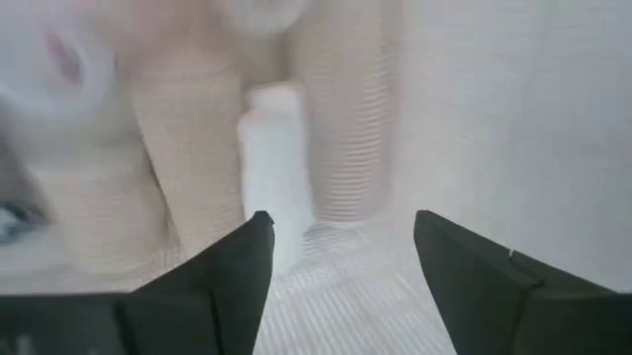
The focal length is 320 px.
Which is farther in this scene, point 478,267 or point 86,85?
point 86,85

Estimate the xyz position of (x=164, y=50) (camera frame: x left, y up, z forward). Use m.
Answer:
(0.067, 0.056, 0.142)

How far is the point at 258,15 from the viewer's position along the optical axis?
15.5cm

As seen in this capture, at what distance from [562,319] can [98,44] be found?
0.171 meters

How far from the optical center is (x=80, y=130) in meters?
0.137

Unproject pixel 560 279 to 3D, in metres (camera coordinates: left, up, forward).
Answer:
(-0.051, -0.021, 0.066)

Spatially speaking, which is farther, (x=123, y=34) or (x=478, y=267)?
(x=123, y=34)

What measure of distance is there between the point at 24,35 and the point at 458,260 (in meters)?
0.168

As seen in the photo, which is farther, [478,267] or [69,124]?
[69,124]

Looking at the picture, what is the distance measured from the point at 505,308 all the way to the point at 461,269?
1.5cm

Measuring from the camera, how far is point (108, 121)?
14.1 cm

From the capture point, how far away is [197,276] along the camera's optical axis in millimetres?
63

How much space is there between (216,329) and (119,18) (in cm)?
13.7

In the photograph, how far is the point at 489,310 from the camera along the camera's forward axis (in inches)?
2.71

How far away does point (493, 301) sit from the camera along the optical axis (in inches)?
2.66

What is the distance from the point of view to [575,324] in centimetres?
5.0

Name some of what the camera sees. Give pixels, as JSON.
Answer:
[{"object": "white tube", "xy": [275, 169]}]

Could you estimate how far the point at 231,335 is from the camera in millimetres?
66
